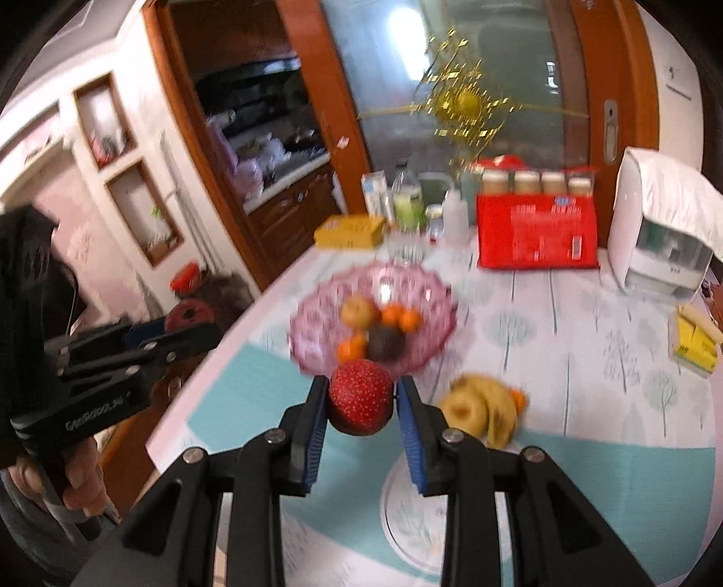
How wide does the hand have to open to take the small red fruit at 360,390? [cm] 2.6 centimetres
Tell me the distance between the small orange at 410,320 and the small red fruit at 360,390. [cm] 33.9 centimetres
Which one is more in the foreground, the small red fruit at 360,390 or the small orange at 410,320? the small red fruit
